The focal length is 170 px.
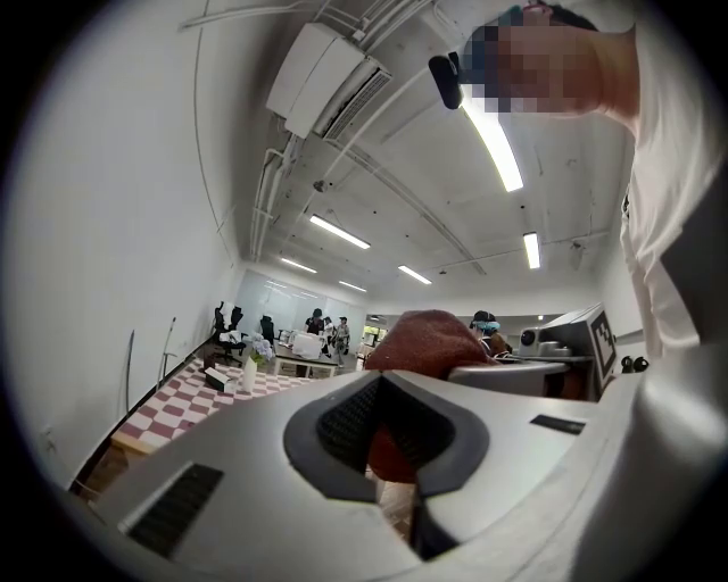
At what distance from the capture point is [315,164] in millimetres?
2404

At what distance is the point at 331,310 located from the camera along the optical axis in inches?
213.14

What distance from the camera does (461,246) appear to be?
3325mm

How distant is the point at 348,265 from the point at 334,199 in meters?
3.017

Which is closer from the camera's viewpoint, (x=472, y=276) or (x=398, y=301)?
(x=472, y=276)

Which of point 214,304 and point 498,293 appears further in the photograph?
point 498,293

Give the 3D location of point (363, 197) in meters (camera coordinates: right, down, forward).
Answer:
(-0.147, -1.605, 2.905)

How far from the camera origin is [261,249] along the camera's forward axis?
3996mm

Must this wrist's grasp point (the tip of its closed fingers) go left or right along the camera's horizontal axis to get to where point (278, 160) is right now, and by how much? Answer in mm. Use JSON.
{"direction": "left", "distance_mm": 1105}

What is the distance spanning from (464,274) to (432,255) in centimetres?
122.7

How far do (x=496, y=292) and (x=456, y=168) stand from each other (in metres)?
3.336

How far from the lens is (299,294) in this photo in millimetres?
5202

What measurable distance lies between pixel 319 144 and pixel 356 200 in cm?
118.9

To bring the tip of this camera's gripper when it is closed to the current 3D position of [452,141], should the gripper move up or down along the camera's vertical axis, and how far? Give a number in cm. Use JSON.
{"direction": "up", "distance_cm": 170.7}

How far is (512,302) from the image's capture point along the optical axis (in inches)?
136.59

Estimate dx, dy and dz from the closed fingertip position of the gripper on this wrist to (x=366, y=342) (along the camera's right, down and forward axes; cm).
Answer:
(-15.5, 176.3, 515.0)

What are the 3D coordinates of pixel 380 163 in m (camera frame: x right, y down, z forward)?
(0.122, -1.676, 2.052)

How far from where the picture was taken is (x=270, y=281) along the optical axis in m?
4.912

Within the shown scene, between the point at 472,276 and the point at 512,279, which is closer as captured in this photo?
the point at 512,279

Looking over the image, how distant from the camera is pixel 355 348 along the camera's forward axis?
5.255m

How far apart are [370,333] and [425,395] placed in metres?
5.520

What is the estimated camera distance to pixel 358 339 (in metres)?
5.373

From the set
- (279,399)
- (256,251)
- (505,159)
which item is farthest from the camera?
(256,251)

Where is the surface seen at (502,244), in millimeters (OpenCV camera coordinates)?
(2654, -826, 2950)

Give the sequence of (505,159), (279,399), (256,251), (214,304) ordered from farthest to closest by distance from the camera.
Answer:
(256,251) → (214,304) → (505,159) → (279,399)

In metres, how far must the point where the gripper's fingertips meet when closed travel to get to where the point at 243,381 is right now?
1.036

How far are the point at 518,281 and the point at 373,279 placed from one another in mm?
4429
